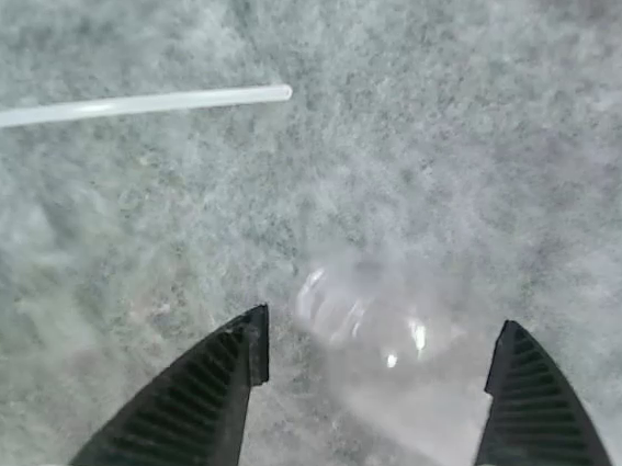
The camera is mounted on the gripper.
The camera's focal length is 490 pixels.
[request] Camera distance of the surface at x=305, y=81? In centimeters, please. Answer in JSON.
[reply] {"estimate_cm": 12.8}
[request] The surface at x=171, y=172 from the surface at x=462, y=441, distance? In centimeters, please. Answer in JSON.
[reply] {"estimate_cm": 13.6}
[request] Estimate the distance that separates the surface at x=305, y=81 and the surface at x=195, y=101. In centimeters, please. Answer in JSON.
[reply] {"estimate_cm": 2.8}
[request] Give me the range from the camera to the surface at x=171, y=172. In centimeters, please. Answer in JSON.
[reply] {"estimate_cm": 13.4}
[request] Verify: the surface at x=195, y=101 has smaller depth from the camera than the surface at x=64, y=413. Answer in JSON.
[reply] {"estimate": true}
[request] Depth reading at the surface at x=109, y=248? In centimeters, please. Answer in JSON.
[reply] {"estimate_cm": 14.1}
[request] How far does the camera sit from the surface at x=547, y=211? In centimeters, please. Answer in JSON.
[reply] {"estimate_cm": 14.6}
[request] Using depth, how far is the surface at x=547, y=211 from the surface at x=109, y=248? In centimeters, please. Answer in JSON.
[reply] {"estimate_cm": 12.7}
